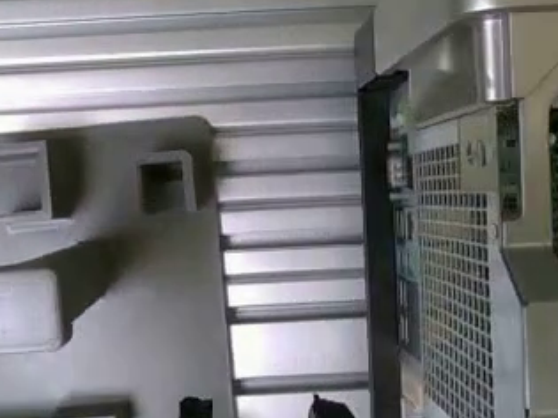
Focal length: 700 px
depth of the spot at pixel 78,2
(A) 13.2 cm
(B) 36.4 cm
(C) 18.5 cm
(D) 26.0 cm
B

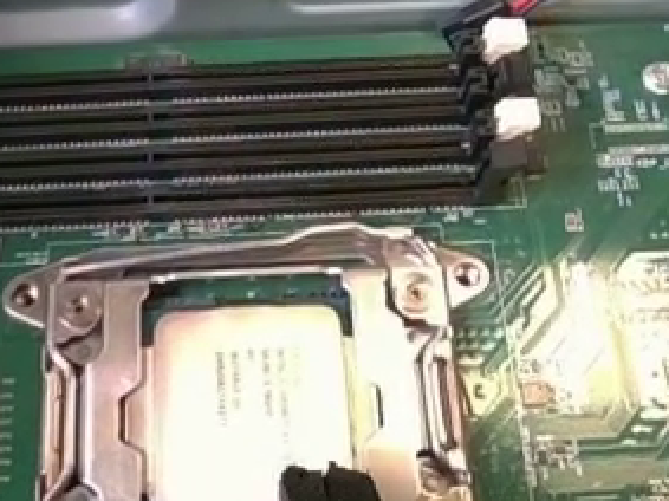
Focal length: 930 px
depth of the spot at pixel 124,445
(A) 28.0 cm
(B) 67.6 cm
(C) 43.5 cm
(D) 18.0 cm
D

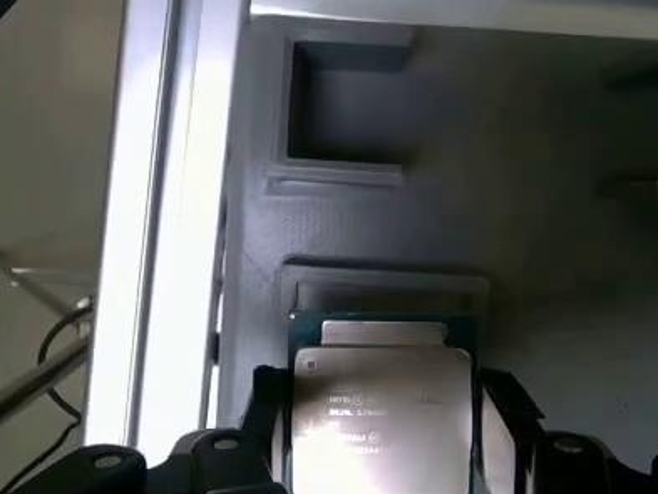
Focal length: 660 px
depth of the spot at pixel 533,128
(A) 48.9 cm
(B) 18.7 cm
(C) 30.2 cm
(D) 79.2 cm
B

